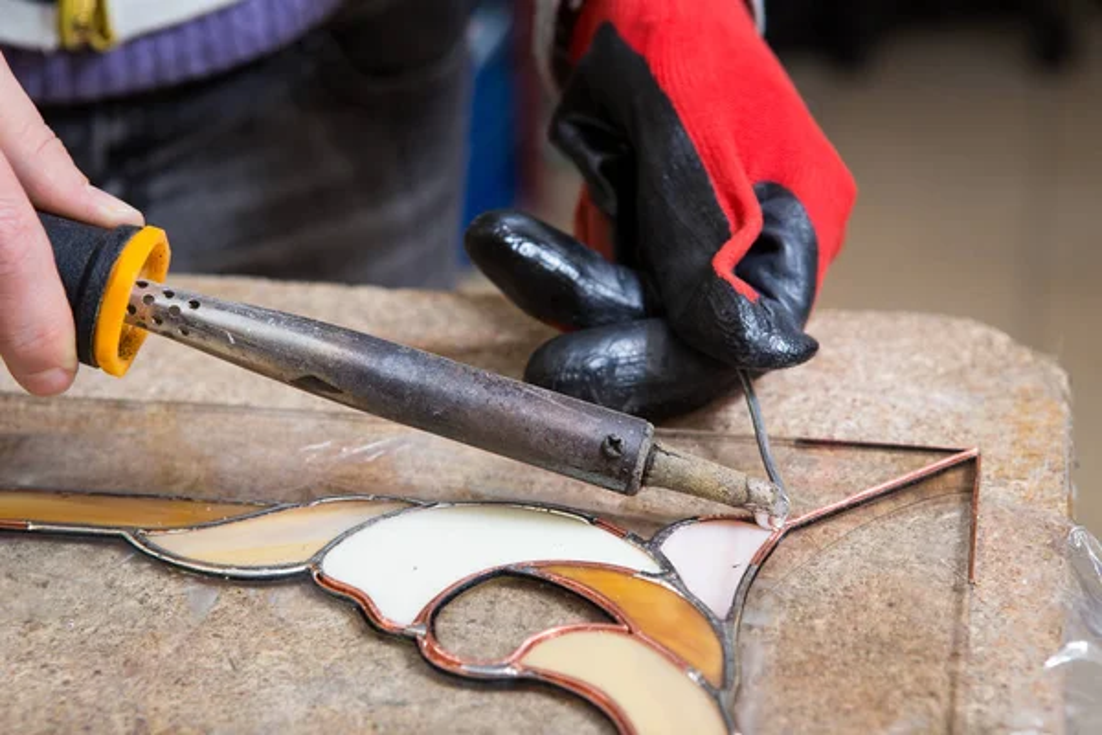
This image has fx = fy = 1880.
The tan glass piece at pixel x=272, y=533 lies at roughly 40 cm from the camera.
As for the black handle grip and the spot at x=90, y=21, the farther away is the spot at x=90, y=21.
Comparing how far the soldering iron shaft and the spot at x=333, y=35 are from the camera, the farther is the spot at x=333, y=35.
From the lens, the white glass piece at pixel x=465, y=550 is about 39 cm away.
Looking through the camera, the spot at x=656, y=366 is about 42 cm away.
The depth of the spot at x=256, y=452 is 43 cm.
